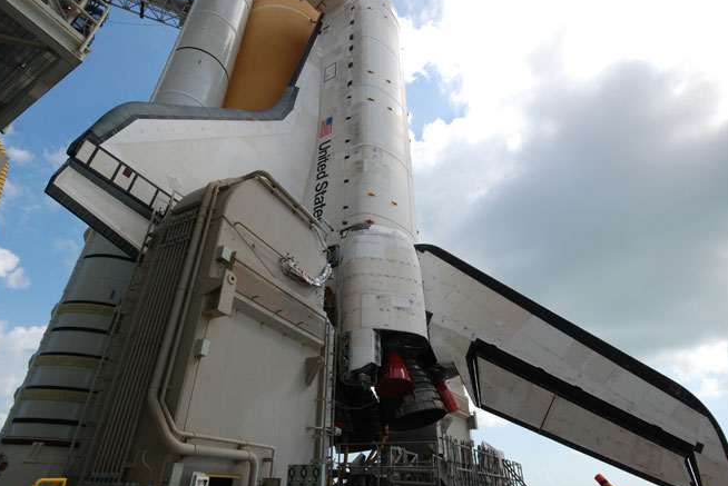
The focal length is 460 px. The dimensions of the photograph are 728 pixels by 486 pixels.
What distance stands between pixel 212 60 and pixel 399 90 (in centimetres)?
538

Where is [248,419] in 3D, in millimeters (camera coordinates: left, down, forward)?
(1500, 2299, 5910)

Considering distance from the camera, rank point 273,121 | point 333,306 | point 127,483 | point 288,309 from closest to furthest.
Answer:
point 127,483, point 288,309, point 333,306, point 273,121

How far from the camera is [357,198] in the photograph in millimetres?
10850

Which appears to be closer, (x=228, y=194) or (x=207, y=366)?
(x=207, y=366)

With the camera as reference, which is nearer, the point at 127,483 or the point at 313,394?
the point at 127,483

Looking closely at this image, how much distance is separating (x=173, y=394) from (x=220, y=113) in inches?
275

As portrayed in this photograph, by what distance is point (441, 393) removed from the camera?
10.5 meters

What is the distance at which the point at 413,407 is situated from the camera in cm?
901

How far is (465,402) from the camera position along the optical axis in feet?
49.1

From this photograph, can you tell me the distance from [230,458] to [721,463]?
37.2 feet

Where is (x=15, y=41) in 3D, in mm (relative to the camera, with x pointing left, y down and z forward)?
(3366, -1943, 4297)

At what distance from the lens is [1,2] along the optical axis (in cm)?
401

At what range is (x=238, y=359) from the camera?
598cm

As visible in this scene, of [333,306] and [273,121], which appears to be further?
[273,121]

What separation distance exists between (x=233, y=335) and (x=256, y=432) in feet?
4.32

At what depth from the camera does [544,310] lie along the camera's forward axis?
11167mm

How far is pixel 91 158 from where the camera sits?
697 centimetres

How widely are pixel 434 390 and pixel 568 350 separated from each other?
3732mm

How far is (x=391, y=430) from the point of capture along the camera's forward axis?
10237 mm

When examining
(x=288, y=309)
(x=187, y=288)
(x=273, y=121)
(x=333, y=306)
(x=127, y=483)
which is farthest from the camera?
(x=273, y=121)

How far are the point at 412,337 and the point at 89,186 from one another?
630 cm

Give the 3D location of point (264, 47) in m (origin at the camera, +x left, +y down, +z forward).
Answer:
(3.48, -6.82, 15.91)
